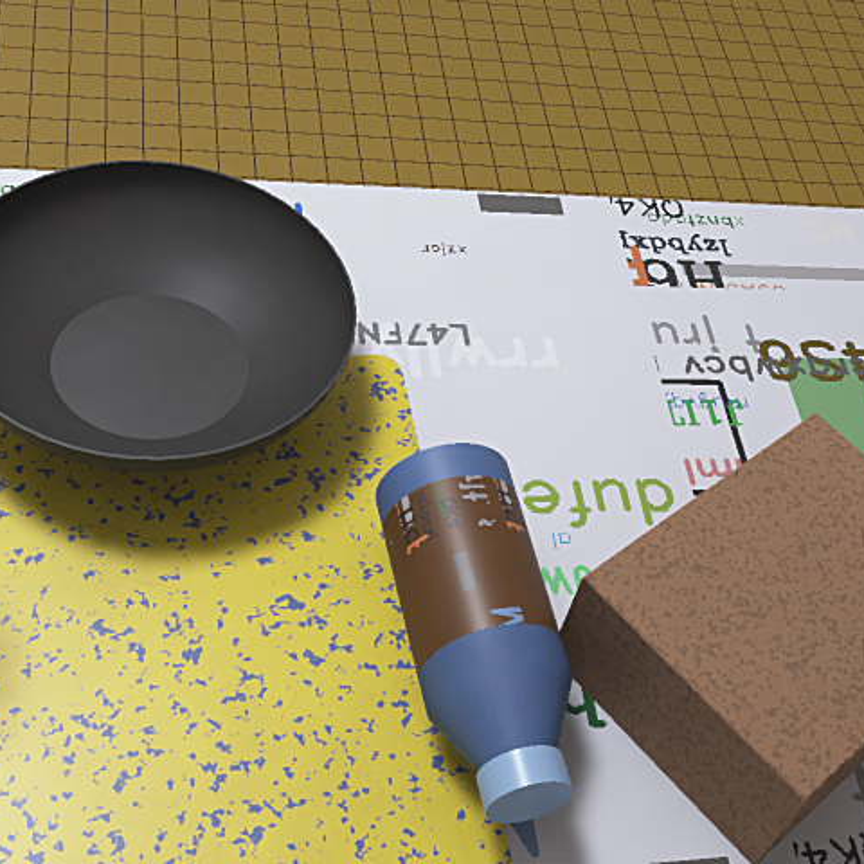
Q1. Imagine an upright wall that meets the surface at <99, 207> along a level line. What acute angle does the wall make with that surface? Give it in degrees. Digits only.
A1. 40

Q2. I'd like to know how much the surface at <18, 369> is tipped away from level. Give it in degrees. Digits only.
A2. 31

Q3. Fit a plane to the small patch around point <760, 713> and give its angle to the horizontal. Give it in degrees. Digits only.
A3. 0

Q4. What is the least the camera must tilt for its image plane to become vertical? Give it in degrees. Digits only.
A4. 50

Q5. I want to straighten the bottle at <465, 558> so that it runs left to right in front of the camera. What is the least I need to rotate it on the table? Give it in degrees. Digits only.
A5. 78

